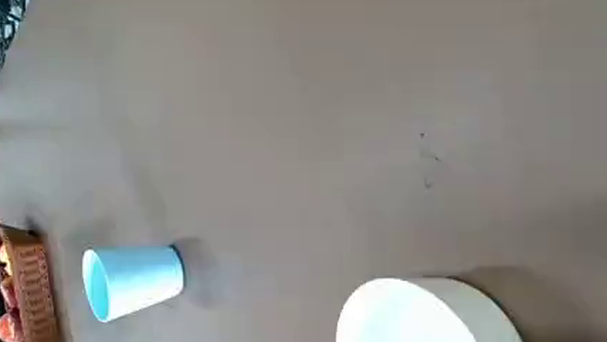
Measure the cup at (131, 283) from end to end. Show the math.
True size ≈ 10.1 cm
Opposite edges: (84, 285), (183, 281)
Size in pixels = √((183 − 84)² + (285 − 281)²) = 99 px
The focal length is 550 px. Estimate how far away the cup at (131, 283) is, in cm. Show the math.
Depth = focal length × true size / size in pixels = 550 × 10.1 / 99 = 56.1 cm
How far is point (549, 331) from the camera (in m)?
0.28
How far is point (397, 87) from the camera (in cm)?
31.8
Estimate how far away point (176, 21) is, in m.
0.50
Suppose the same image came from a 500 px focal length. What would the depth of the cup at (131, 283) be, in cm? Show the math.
Depth = focal length × true size / size in pixels = 500 × 10.1 / 99 = 51.0 cm
